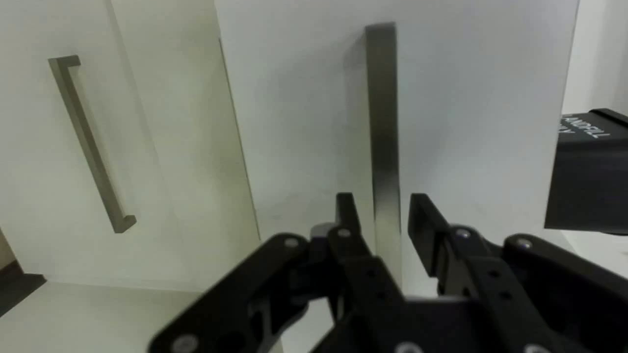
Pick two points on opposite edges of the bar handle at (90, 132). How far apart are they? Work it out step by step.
True size ≈ 25.1 cm
Opposite edges: (62, 57), (127, 229)
Size in the image = sqrt((127 - 62)^2 + (229 - 57)^2) = 184 px
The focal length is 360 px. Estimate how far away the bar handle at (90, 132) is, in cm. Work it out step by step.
Depth = focal length * true size / size in the image = 360 * 25.1 / 184 = 49.1 cm
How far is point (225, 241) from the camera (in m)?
0.511
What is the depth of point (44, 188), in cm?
57.1
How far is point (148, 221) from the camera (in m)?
0.544
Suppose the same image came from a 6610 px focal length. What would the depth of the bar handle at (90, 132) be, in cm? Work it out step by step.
Depth = focal length * true size / size in the image = 6610 * 25.1 / 184 = 901.7 cm
